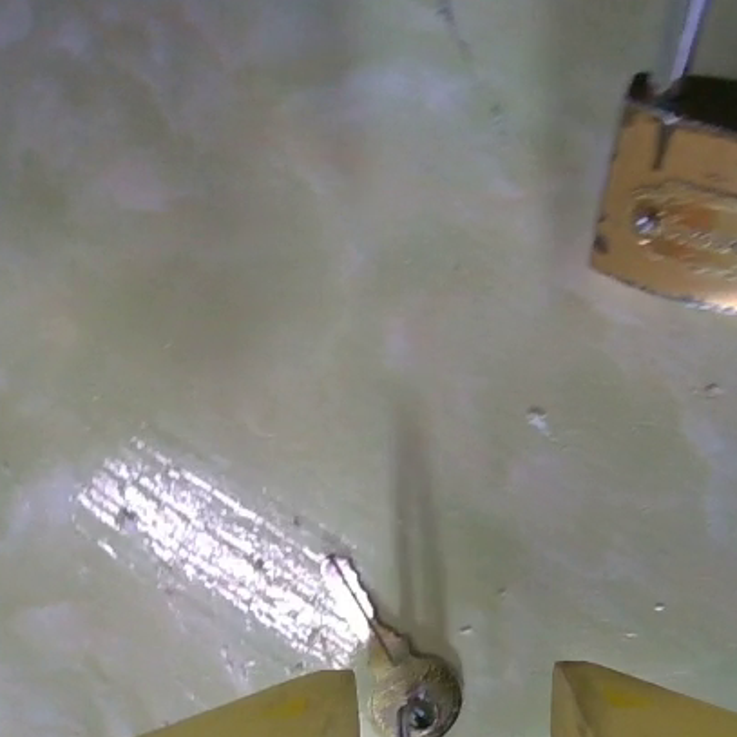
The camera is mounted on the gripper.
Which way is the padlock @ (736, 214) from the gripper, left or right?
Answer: Right.
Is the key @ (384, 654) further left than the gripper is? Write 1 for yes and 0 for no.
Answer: 1
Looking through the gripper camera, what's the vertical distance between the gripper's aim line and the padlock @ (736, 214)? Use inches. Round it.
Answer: Around 2 inches up, I think.
